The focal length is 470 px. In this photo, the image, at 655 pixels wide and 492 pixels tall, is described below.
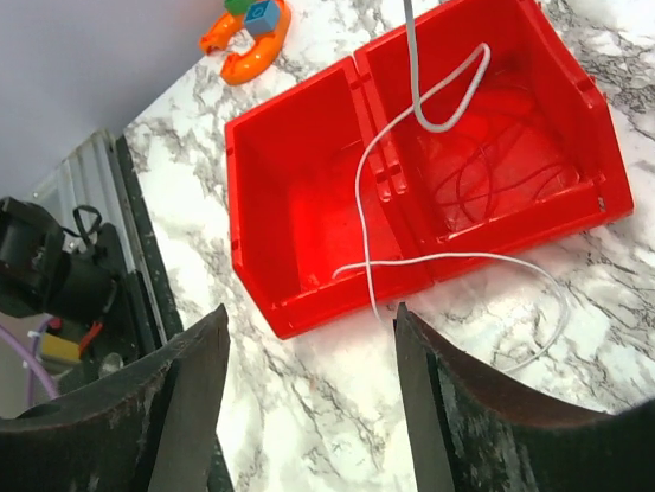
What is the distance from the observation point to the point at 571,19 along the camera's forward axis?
372 millimetres

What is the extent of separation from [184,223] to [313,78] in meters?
0.217

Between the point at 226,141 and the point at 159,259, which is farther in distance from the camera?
the point at 159,259

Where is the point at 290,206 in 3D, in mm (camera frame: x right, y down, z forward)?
(-33, -35, 420)

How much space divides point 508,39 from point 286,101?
0.173 m

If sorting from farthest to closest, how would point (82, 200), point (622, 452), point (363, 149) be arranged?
point (82, 200), point (363, 149), point (622, 452)

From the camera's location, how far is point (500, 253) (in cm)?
28.4

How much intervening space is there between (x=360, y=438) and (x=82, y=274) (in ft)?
1.015

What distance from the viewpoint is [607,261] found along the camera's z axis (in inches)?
11.14

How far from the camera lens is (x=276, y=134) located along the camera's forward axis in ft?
1.297

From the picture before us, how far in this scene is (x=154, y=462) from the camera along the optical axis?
0.277 feet

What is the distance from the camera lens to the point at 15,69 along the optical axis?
570 mm

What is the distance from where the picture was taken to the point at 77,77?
0.606 m

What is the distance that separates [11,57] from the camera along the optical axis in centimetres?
56.1

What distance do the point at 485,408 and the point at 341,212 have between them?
0.326 m

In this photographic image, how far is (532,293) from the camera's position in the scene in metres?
0.296

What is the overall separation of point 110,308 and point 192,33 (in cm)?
37.9

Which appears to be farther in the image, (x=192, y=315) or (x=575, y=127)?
(x=192, y=315)

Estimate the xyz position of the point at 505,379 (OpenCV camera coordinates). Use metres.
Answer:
(0.035, 0.026, 0.090)

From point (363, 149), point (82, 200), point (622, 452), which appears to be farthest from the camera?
point (82, 200)

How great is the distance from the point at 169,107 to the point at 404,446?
0.507 metres

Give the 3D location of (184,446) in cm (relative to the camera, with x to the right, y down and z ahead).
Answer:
(-3.2, 4.4, 10.1)

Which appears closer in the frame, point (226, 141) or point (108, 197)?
point (226, 141)
